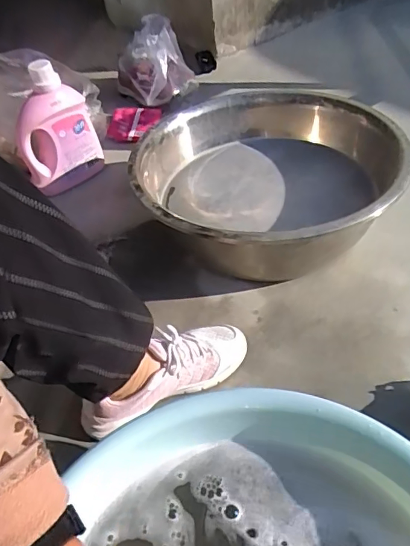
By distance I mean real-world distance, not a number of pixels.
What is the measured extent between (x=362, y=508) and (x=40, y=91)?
3.023 feet

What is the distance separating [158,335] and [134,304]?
78 millimetres

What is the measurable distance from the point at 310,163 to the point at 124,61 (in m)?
0.695

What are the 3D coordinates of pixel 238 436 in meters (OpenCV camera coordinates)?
(0.037, 0.181, 0.526)

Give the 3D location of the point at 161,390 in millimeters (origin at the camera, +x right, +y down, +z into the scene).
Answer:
(-58, 157, 638)

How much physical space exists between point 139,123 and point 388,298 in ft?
2.646

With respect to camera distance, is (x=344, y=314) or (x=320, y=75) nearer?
(x=344, y=314)

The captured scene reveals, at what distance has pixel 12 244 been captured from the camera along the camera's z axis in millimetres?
422

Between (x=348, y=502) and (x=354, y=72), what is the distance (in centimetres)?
124.2

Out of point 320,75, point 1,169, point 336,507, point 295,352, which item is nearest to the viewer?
point 1,169

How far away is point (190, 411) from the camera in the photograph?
19.93 inches

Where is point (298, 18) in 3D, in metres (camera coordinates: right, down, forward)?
(0.328, -0.890, 1.645)

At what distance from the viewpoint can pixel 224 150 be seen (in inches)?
40.00

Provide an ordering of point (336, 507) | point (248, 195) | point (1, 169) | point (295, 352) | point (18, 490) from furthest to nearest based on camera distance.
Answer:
point (248, 195), point (295, 352), point (336, 507), point (1, 169), point (18, 490)

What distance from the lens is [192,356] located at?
0.662m

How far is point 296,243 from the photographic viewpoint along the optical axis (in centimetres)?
67.7

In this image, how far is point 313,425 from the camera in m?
0.493

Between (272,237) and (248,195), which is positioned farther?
(248,195)

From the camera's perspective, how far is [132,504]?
0.498 meters

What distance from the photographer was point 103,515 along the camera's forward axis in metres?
0.489

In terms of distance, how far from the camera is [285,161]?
99.6 cm

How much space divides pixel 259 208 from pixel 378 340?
1.013 ft

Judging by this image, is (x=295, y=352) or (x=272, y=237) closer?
(x=272, y=237)
